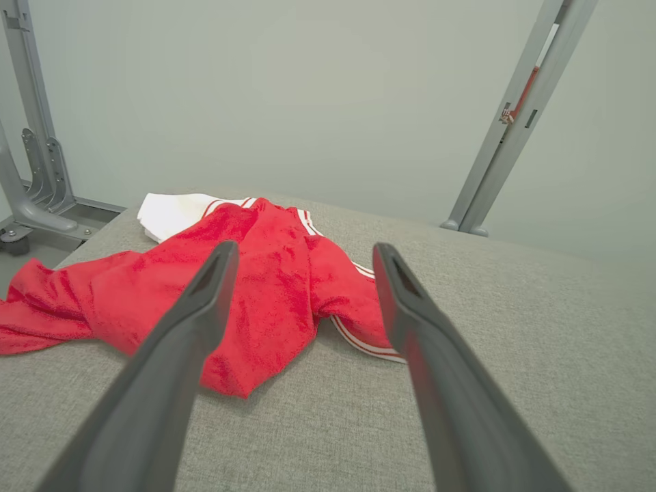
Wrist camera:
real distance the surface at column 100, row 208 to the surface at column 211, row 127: 43 centimetres
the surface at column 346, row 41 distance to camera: 60 centimetres
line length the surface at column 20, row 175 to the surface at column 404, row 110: 96 centimetres
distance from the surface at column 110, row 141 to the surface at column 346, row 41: 60 centimetres
